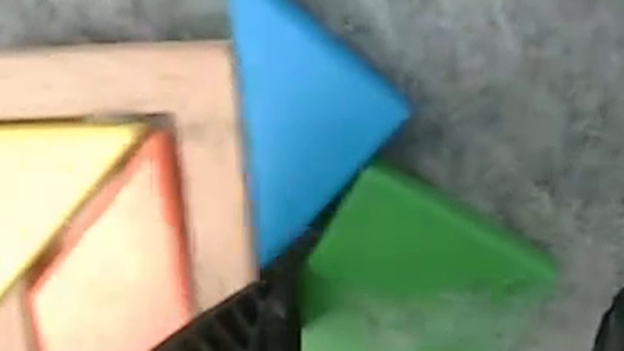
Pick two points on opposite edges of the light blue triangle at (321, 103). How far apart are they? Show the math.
Actual span ≈ 2.4 cm
Endpoints: (240, 112), (399, 95)
Span in pixels = √((399 − 240)² + (112 − 95)²) = 160 px
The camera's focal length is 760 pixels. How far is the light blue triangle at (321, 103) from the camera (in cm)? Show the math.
Distance = focal length × actual span / span in pixels = 760 × 2.4 / 160 = 11.4 cm
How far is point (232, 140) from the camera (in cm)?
11.7
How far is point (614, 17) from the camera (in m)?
0.118
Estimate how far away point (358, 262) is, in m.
0.124
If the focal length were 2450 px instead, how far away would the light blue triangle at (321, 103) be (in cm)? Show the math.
Distance = focal length × actual span / span in pixels = 2450 × 2.4 / 160 = 36.8 cm
